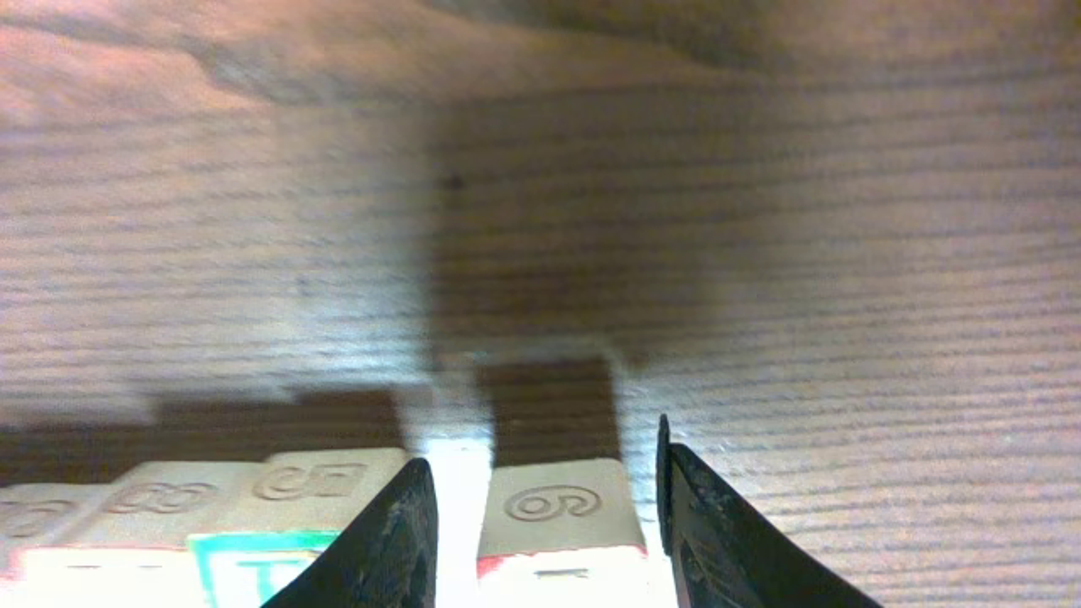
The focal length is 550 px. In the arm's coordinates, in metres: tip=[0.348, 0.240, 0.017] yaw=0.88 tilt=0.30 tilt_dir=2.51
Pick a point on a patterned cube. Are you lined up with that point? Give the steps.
Patterned cube: pixel (119, 563)
Where the gripper would land: (537, 445)
Offset right in the image ≈ -0.071 m
Offset up in the image ≈ -0.010 m
Image right, in the arm's axes = (cos(yaw), sin(yaw)) = (cos(0.88), sin(0.88)) = (0.637, 0.771)
Image up, in the arm's axes = (-sin(yaw), cos(yaw)) = (-0.771, 0.637)
Move = offset right * image right + offset up * image up = -0.071 * (0.637, 0.771) + (-0.010) * (-0.771, 0.637) = (-0.038, -0.061) m
New position = tip + move = (0.348, 0.240) + (-0.038, -0.061) = (0.310, 0.179) m
Distance to move = sqrt((-0.038)^2 + (-0.061)^2) = 0.072 m
Lined up (within 0.02 m)? 0.072 >= 0.02, so no
